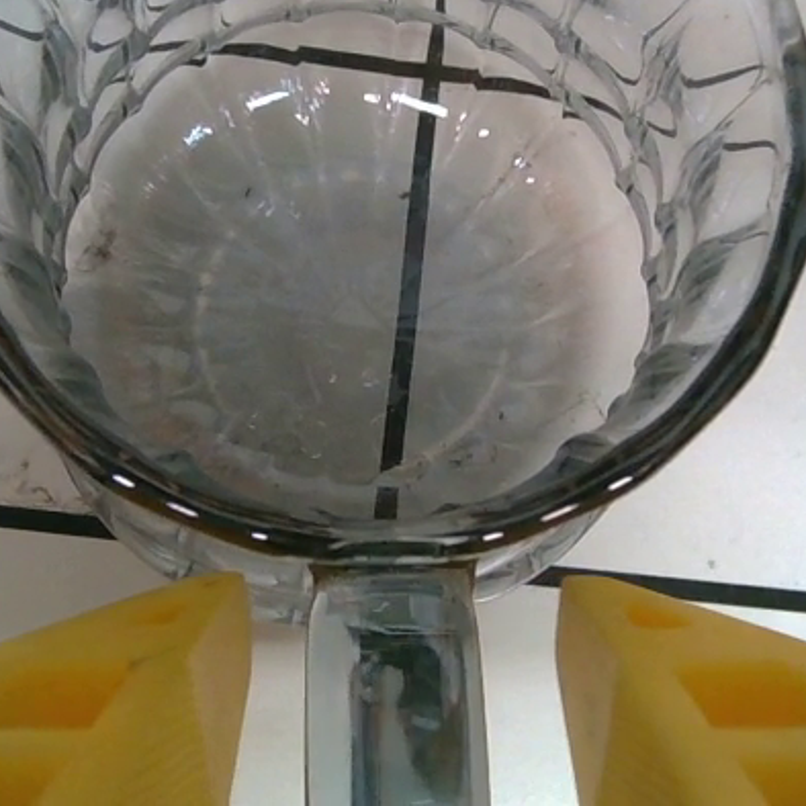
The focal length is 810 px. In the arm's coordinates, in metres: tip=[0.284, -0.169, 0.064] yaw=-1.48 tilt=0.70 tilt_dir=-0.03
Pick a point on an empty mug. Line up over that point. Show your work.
Empty mug: pixel (356, 234)
Spot straight below the gripper: (368, 575)
Error right in the picture ~ -0.003 m
Error up in the picture ~ 0.067 m
Picture right, in the arm's axes = (cos(yaw), sin(yaw)) = (cos(-1.48), sin(-1.48)) = (0.091, -0.996)
Picture up, in the arm's axes = (-sin(yaw), cos(yaw)) = (0.996, 0.091)
Move = error right * picture right + error up * picture up = -0.003 * (0.091, -0.996) + 0.067 * (0.996, 0.091) = (0.066, 0.009) m
Target = tip + move = (0.284, -0.169) + (0.066, 0.009) = (0.350, -0.160) m
Length of the move = sqrt(0.066**2 + 0.009**2) = 0.067 m
Already lined up (within 0.02 m)? 0.067 >= 0.02, so no
